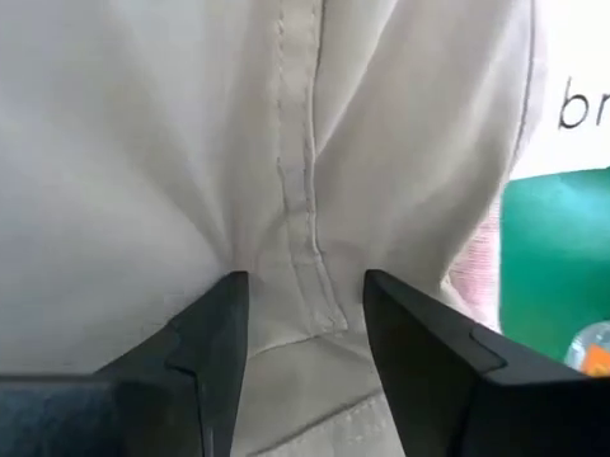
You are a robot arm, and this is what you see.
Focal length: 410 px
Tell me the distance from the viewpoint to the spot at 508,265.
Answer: Approximately 281mm
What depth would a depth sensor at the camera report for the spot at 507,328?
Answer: Approximately 308mm
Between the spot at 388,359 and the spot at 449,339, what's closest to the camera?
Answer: The spot at 449,339
